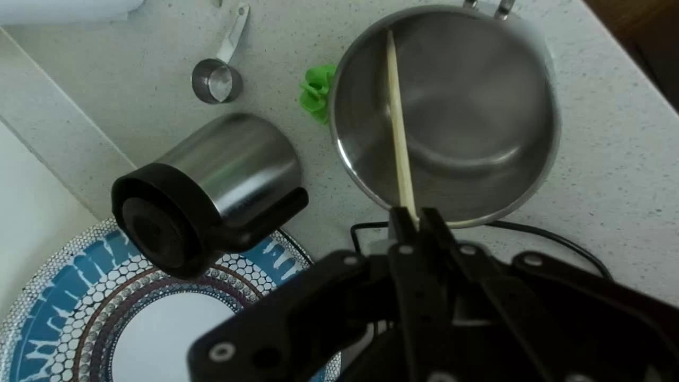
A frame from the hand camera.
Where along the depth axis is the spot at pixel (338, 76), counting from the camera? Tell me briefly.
Depth: 0.256 m.
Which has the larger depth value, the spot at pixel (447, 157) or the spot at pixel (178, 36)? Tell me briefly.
Probably the spot at pixel (178, 36).
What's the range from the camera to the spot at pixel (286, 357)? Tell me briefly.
Close to 0.086 m.
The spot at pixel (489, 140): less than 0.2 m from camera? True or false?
false
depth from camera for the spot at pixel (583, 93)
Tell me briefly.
Somewhere near 0.318 m.
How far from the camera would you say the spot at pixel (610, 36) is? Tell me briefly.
About 0.293 m.
